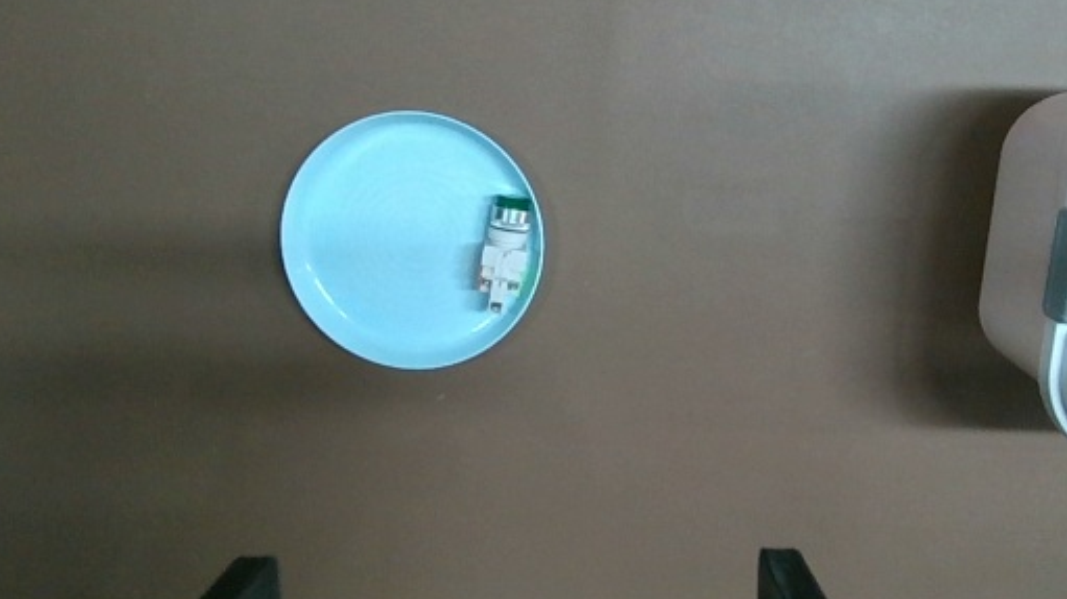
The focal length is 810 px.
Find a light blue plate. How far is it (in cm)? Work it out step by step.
Pixel: (385, 216)
Edge pixels: (282, 240), (543, 240)
Size in pixels = 543 - 282 = 261 px
True size ≈ 18.5 cm
Distance = focal length · true size / size in pixels = 810 · 18.5 / 261 = 57.4 cm
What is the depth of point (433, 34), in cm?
55.8
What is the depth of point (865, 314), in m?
0.604
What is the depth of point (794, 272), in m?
0.597
